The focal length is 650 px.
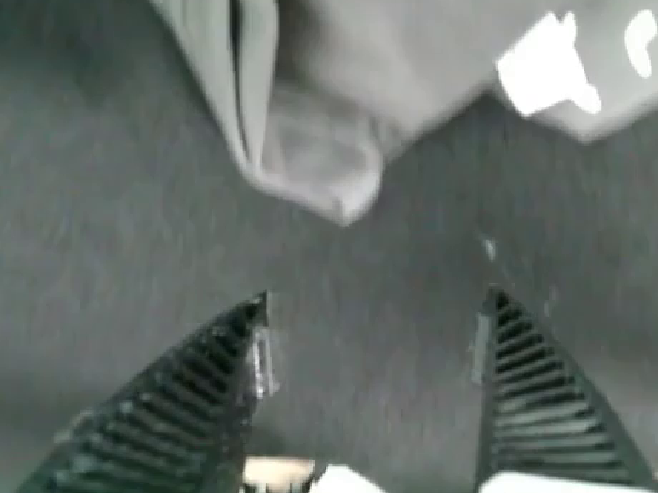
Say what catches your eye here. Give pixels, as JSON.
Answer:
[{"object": "shirt", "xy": [328, 167]}]

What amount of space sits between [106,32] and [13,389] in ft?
0.396

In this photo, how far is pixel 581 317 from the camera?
0.188m

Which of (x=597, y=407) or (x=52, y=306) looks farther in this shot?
(x=52, y=306)

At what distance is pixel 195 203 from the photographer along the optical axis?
17.7 cm

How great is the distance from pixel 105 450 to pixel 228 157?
0.316 feet

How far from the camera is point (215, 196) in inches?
6.91

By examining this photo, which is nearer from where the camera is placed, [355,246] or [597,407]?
[597,407]

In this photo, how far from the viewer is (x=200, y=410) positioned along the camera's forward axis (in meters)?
0.098

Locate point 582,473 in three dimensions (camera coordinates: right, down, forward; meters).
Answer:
(0.033, 0.029, 0.085)

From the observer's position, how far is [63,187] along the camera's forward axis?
0.174m

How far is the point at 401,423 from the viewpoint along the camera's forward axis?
21.4 centimetres

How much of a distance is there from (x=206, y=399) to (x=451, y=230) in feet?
0.320

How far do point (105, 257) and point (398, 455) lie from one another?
0.115 m

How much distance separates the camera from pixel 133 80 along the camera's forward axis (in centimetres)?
15.8

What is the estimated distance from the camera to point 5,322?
19.6cm

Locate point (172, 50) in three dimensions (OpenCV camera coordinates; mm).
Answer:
(-37, -46, 154)
